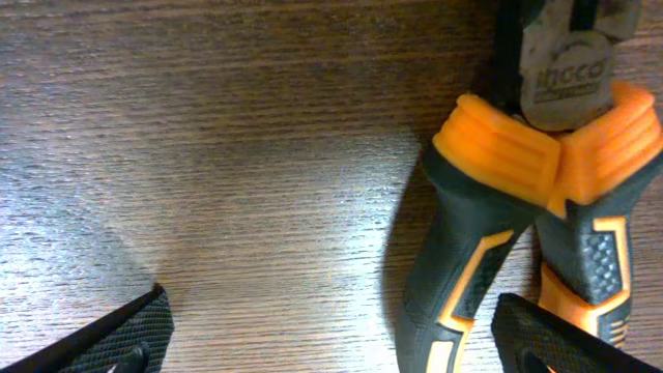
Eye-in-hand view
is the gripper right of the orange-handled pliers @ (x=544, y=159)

no

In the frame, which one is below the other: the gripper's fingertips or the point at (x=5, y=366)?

the point at (x=5, y=366)

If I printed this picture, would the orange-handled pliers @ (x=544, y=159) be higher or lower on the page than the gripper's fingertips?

higher

